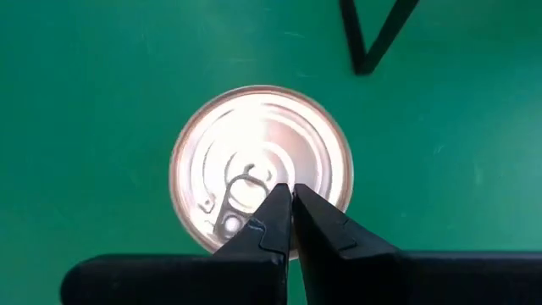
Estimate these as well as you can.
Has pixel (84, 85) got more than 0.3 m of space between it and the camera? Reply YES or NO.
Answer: NO.
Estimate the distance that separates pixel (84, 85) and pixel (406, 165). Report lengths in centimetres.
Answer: Approx. 23 cm.
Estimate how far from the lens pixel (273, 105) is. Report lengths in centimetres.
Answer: Approx. 14 cm.
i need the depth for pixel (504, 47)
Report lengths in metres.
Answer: Approx. 0.19 m.
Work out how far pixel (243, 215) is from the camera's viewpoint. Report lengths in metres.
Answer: Approx. 0.13 m.
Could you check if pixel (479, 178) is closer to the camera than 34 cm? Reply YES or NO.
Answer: YES.
